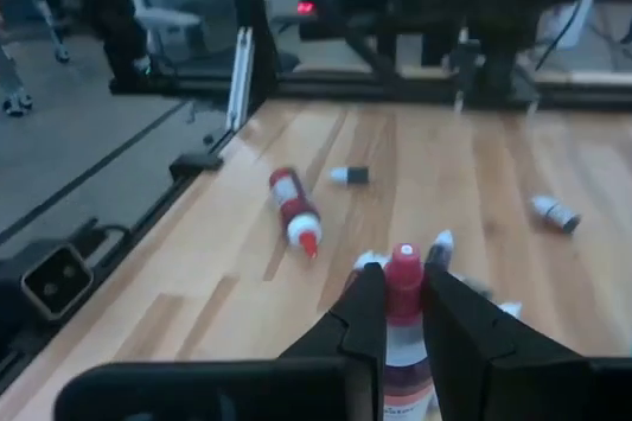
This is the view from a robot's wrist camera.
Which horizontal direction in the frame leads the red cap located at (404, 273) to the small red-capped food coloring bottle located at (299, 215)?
Left
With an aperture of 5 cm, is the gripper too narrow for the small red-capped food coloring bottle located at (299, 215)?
No
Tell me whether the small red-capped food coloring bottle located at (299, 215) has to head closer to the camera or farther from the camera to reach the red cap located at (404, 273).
Closer
